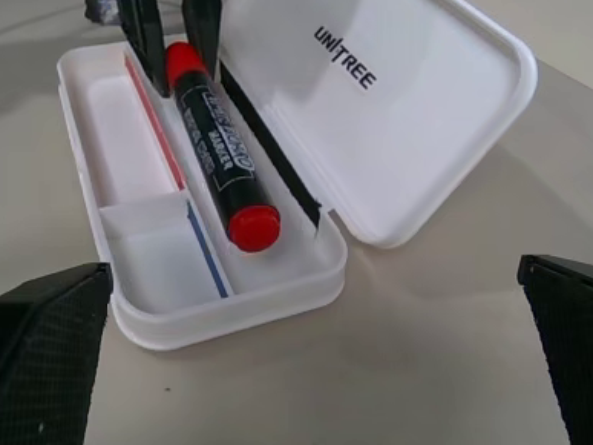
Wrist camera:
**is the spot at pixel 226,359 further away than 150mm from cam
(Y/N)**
Y

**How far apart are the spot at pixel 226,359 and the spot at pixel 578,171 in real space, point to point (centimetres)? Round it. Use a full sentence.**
A string stretched from the spot at pixel 226,359 to the spot at pixel 578,171 would measure 20cm.

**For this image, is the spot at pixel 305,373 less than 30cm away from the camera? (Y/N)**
Y

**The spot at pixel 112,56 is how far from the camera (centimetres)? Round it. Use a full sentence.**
The spot at pixel 112,56 appears at a camera distance of 33cm.

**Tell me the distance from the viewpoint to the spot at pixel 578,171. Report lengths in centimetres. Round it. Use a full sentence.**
In camera coordinates, the spot at pixel 578,171 has a depth of 30cm.

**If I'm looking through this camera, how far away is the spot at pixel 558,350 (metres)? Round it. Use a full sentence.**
The spot at pixel 558,350 is at a depth of 0.09m.

